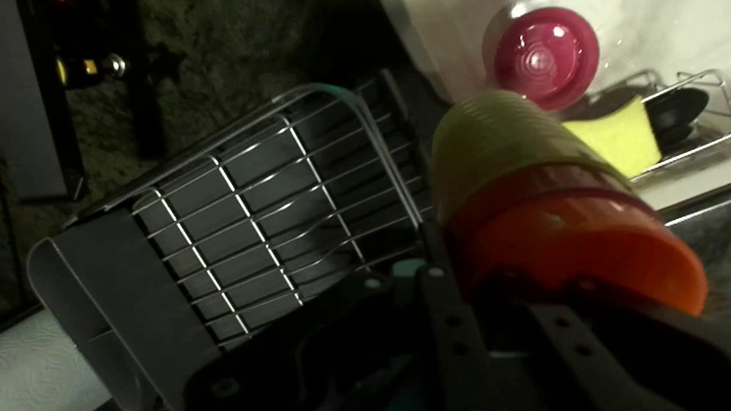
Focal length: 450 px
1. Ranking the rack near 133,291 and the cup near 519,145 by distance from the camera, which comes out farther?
The rack.
